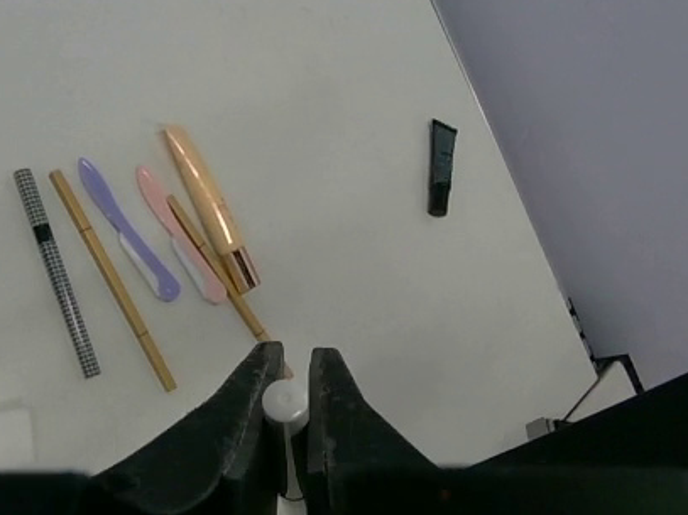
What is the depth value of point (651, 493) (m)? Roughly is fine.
0.03 m.
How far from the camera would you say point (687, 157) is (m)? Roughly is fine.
0.64 m.
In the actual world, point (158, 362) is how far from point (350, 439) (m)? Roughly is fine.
0.34 m.
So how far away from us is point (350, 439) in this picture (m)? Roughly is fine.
0.09 m.
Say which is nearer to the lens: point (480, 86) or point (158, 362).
Point (158, 362).
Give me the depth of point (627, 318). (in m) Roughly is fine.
0.74 m.
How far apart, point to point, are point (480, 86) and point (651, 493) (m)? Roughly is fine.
0.76 m.
